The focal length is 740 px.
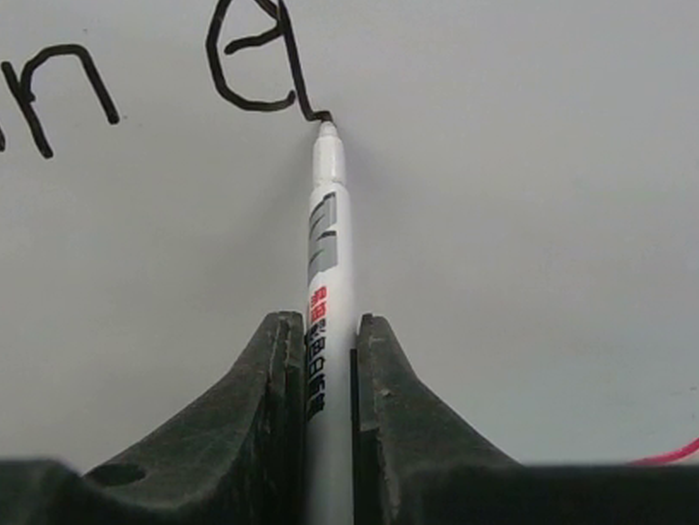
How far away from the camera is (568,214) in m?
0.23

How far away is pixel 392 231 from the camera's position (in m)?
0.23

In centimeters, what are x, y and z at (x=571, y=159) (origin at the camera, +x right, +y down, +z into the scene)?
(6.7, -3.1, 22.3)

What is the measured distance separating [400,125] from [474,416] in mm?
129

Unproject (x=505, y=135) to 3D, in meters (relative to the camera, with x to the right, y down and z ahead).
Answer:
(0.045, -0.037, 0.215)

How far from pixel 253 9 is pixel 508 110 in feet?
0.25

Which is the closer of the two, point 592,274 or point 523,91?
point 523,91

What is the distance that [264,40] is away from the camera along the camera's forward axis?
0.19m

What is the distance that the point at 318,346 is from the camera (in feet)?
0.44

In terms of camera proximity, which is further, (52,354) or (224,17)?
(52,354)

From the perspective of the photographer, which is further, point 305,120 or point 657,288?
point 657,288

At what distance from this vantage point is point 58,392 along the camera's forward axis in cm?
24.4

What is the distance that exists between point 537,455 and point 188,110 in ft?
0.67

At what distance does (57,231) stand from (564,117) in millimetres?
149

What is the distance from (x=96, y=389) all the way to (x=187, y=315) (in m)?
0.04

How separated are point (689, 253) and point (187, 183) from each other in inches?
6.66

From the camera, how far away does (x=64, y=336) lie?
0.761 ft

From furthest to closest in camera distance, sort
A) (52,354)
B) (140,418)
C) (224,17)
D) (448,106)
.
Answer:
(140,418) → (52,354) → (448,106) → (224,17)

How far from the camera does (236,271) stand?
22.8 centimetres

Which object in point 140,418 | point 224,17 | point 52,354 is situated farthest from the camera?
point 140,418

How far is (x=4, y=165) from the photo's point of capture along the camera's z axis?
196 millimetres

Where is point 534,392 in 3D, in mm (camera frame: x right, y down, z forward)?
(70, 49, 283)

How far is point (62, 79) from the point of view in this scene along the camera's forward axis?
0.609 ft
